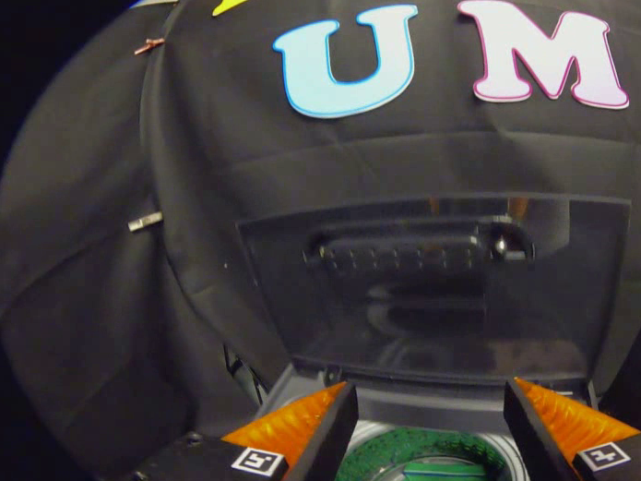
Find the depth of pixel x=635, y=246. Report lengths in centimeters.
About 39.3 centimeters.
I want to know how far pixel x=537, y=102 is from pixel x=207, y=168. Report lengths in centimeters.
About 81.9 centimeters.
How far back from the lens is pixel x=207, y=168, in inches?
I'd estimate 31.5 inches.
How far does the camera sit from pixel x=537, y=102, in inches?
The camera is 16.5 inches from pixel x=537, y=102.
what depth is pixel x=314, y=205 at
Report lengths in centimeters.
69.3 centimeters.
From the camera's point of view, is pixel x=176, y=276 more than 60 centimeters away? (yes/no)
Yes
